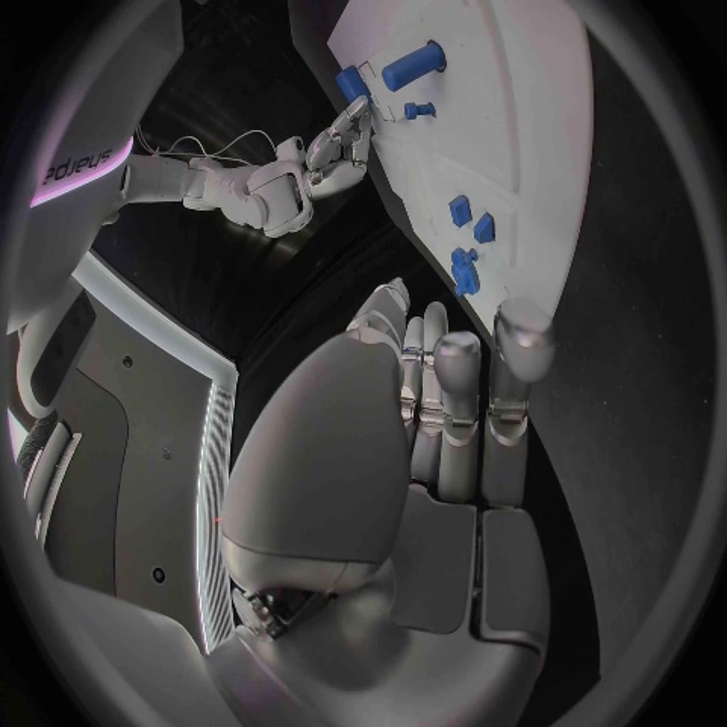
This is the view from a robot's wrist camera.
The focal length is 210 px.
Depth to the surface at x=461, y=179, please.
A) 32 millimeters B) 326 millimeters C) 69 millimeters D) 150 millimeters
D
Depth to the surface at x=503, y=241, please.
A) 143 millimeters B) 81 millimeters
A
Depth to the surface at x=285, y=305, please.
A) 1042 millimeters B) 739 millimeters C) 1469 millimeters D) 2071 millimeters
A
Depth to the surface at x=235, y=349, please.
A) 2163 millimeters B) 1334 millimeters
B
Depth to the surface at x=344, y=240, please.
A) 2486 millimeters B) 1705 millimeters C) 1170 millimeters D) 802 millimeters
D
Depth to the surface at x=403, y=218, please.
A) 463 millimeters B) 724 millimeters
A
